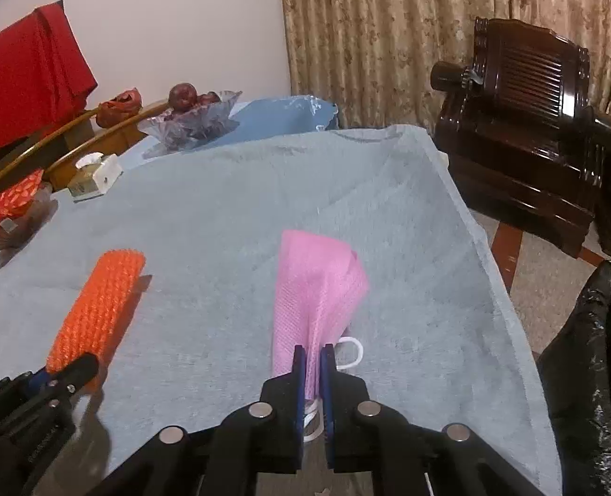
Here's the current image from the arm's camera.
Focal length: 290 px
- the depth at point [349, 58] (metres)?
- 1.89 m
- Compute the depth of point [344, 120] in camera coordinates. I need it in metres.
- 2.25 m
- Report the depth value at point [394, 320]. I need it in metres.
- 0.18 m
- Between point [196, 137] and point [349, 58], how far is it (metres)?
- 1.88 m
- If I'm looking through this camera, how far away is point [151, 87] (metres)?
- 1.45 m
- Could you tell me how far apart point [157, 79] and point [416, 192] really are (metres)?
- 1.91 m
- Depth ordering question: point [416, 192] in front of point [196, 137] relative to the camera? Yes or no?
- Yes
